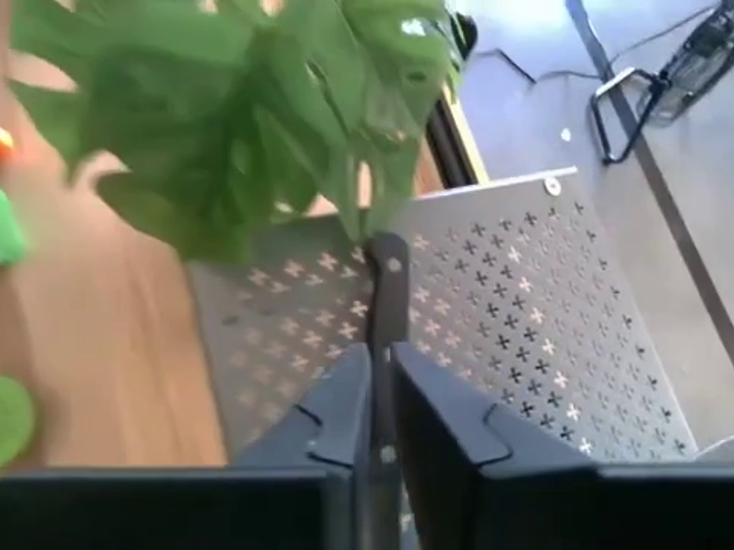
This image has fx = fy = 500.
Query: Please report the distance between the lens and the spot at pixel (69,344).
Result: 30.2 centimetres.
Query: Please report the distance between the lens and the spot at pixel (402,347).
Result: 10.1 centimetres.
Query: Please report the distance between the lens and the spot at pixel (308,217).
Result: 22.4 centimetres.
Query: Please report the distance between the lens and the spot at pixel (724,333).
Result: 156.9 centimetres.
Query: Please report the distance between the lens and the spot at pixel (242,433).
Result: 19.3 centimetres.
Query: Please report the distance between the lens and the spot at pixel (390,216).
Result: 23.2 centimetres.
